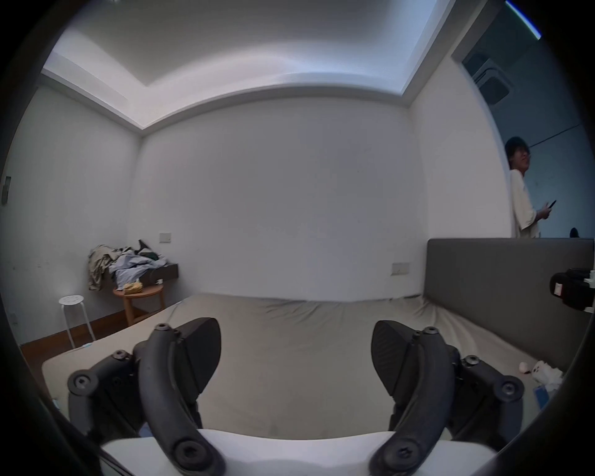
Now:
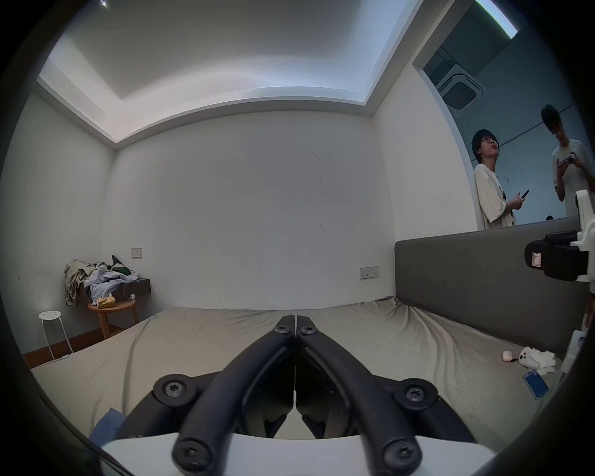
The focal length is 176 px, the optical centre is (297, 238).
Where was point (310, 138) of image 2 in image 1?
[347, 127]
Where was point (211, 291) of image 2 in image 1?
[241, 278]
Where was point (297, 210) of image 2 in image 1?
[333, 201]
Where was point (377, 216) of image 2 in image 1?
[412, 212]
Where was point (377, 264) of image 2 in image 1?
[409, 260]
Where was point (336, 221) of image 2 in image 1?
[371, 214]
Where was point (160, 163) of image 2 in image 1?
[189, 149]
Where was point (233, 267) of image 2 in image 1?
[265, 255]
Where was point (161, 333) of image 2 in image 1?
[189, 320]
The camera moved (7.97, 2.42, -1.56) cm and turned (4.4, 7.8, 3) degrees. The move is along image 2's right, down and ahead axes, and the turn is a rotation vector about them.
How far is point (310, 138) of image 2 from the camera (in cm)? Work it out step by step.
Same point in image 1: (347, 127)
Lens distortion: too large to triangulate
Estimated depth ≈ 145.6 cm
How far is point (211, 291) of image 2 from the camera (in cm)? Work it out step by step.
Same point in image 1: (241, 278)
Lens distortion: too large to triangulate
Estimated depth ≈ 130.0 cm
